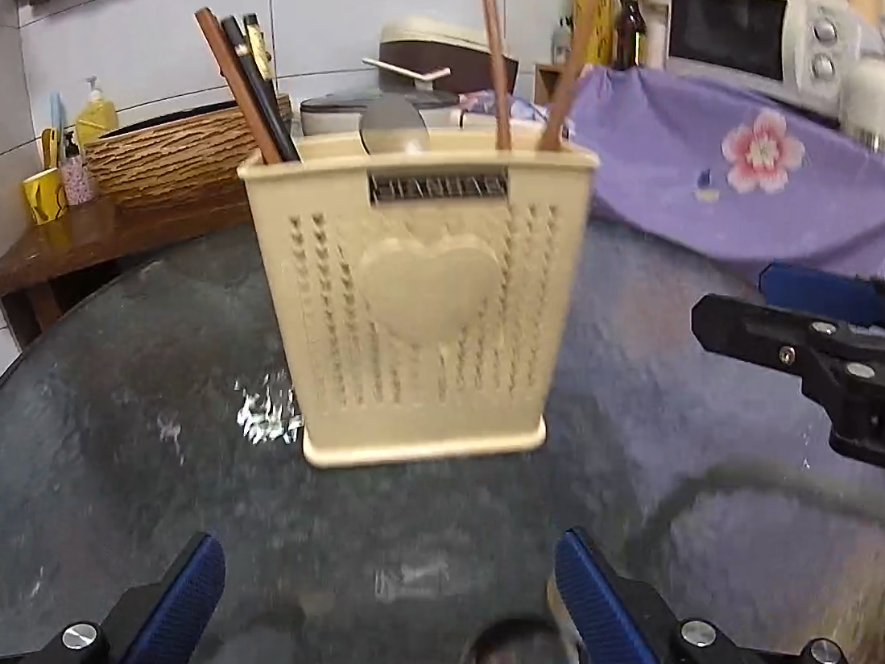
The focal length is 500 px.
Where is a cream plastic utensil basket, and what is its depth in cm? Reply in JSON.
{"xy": [421, 278], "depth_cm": 19.6}
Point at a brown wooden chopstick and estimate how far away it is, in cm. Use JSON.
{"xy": [206, 16], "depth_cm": 16.5}
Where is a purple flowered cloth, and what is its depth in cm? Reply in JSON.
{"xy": [712, 168], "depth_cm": 67.1}
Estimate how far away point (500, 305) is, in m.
0.209
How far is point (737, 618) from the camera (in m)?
0.172
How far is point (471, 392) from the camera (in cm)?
24.2
